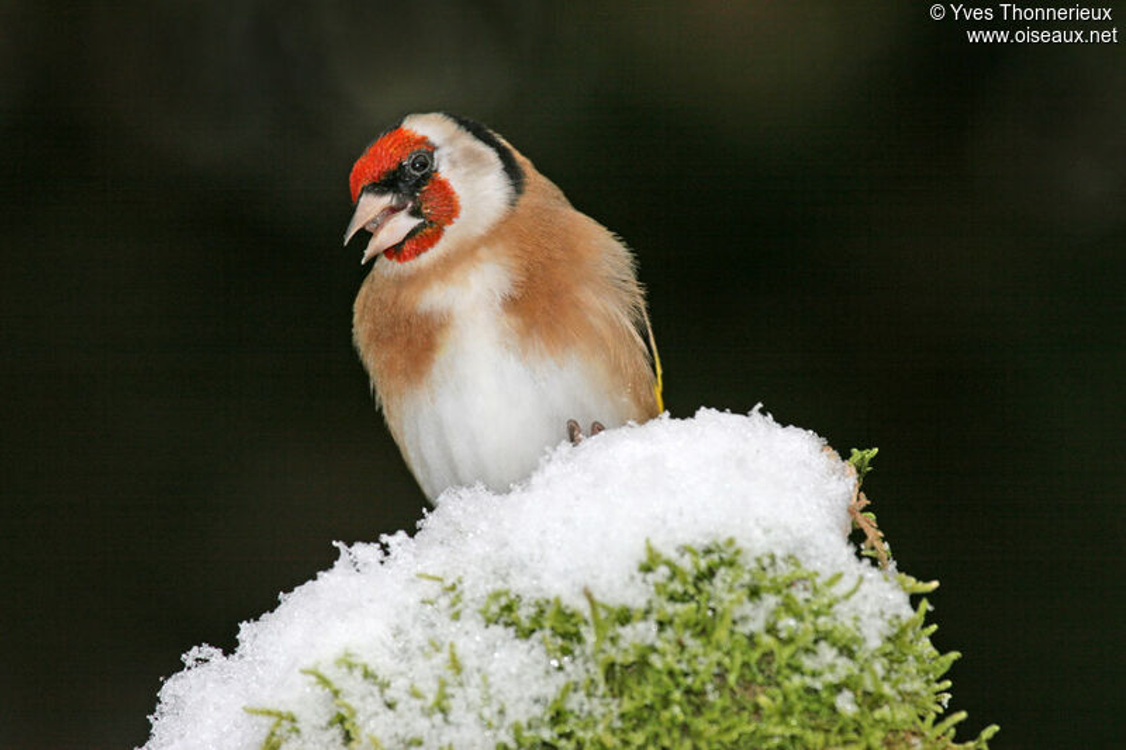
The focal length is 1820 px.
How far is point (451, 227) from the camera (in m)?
0.394
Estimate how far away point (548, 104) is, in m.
0.499
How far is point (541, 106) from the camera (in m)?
0.500
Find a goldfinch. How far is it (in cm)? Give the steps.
Pixel: (489, 307)
Opposite edges: (410, 116), (545, 448)
Span in pixels = √((545 - 410)² + (448 - 116)²) = 358 px
True span ≈ 7.7 cm
Depth = focal length · true span / span in pixels = 1820 · 7.7 / 358 = 39.1 cm
